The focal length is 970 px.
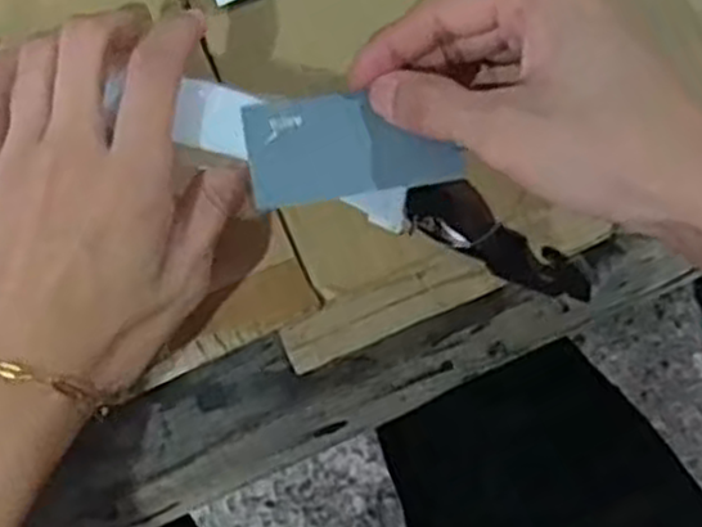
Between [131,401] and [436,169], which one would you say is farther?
[131,401]

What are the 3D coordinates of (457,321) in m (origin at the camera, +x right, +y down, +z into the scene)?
(0.040, 0.022, 0.377)

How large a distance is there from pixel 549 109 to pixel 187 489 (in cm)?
19.8

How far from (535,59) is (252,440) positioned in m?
0.178

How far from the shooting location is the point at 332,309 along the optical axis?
14.71 inches

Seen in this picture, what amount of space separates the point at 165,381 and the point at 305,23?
15.0cm

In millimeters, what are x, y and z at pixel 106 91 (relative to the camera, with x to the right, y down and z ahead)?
(-82, -57, 319)

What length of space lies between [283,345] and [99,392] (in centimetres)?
7.9

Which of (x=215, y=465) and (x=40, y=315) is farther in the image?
(x=215, y=465)

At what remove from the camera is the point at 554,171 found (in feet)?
0.958

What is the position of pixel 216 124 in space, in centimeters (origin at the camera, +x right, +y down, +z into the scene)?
(-4.6, -4.8, 33.1)

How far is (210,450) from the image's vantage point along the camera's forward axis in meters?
0.373

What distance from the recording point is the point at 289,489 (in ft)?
3.698

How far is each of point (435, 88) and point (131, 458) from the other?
0.177 metres

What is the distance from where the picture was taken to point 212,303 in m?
0.370

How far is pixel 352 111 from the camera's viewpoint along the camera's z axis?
1.098ft

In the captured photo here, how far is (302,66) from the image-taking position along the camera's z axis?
0.384 metres

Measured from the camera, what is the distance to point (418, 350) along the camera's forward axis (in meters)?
0.378

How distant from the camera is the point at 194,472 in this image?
37.5 cm
